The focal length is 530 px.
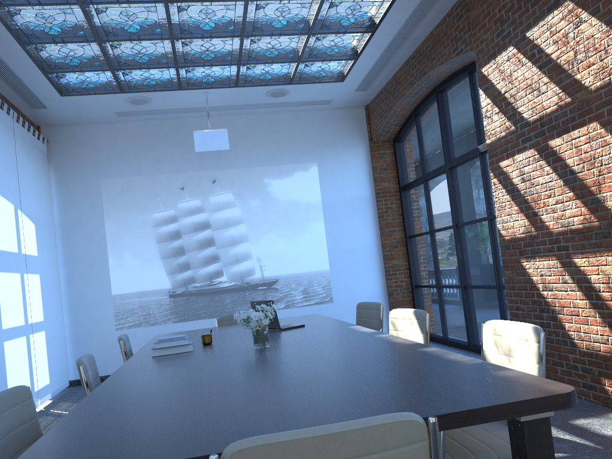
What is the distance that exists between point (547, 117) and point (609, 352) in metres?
1.94

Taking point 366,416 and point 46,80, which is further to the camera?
point 46,80

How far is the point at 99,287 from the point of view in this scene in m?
8.15

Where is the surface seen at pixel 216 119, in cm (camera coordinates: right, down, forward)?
(-145, -213, 862)

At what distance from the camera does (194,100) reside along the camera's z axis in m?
7.80

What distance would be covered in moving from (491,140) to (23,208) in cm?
567

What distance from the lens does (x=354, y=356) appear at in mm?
2868

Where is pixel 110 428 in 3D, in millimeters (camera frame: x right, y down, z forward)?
(-706, 645, 1916)

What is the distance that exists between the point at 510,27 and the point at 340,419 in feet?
14.3

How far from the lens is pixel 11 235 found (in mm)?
6230

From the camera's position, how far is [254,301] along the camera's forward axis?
191 inches

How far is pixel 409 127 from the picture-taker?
844 cm

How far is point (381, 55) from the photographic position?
22.6ft

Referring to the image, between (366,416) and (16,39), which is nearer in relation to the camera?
(366,416)

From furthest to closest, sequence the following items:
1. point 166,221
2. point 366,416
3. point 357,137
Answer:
1. point 357,137
2. point 166,221
3. point 366,416

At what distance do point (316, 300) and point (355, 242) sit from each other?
1.18 metres

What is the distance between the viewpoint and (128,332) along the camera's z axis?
818 centimetres

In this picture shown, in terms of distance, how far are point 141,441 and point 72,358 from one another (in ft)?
23.2

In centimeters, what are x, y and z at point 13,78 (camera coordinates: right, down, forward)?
(-349, -205, 632)

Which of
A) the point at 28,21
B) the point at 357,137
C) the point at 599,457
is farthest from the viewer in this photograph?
the point at 357,137

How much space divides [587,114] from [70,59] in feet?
17.5

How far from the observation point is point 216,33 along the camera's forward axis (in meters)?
5.82

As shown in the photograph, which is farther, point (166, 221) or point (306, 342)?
point (166, 221)
